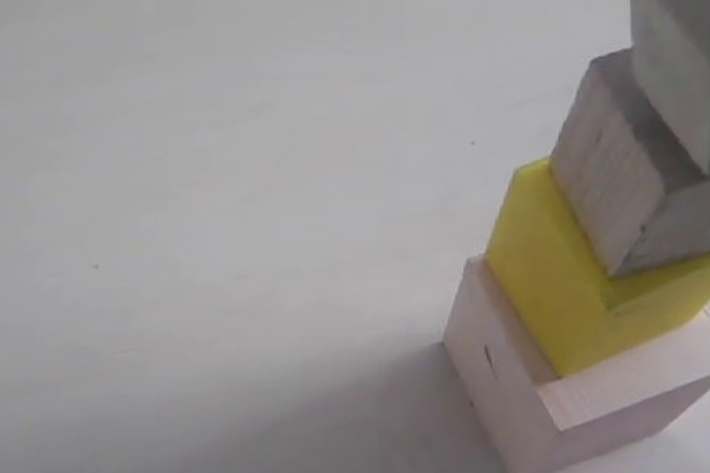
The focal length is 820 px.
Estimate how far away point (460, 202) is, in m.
0.447
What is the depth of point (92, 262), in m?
0.430
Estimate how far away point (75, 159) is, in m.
0.459
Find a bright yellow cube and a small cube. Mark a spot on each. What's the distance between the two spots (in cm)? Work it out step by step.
Bright yellow cube: pixel (585, 315), depth ≈ 27.7 cm
Small cube: pixel (649, 210), depth ≈ 23.3 cm
Gap in the image plane ≈ 2.8 cm
Depth gap = 27.7 - 23.3 = 4.4 cm
Total distance = √(gap in the image plane² + depth gap²) = √(2.8² + 4.4²) = 5.2 cm
